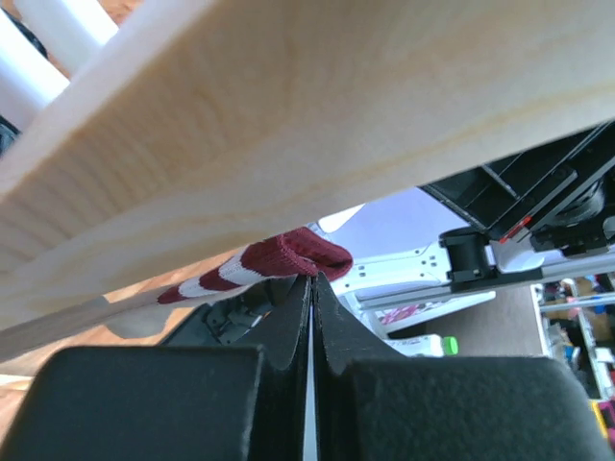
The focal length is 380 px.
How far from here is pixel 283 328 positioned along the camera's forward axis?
0.09 m

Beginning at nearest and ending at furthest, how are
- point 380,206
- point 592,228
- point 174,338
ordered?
1. point 592,228
2. point 174,338
3. point 380,206

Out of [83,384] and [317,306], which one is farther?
[317,306]

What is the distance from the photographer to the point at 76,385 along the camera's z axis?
31mm

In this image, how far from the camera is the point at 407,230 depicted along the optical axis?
0.78m

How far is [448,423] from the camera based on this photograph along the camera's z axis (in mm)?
30

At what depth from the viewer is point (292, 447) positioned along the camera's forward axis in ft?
0.22

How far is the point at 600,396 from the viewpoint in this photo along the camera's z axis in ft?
12.19

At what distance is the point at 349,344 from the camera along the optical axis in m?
0.08

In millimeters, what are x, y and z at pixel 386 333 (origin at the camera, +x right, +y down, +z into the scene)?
(203, 281, 1046)

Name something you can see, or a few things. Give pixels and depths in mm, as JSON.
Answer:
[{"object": "cuff", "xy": [279, 259], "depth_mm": 131}]

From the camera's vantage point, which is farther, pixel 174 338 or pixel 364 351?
pixel 174 338

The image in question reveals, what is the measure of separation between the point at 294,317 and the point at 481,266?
49.2 centimetres

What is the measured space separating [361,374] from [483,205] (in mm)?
176

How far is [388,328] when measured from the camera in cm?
104.0

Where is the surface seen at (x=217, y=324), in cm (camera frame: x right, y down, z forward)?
(-14.4, 13.5, 55.8)

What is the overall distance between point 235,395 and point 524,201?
0.19m

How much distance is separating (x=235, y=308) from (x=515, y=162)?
48.9 centimetres
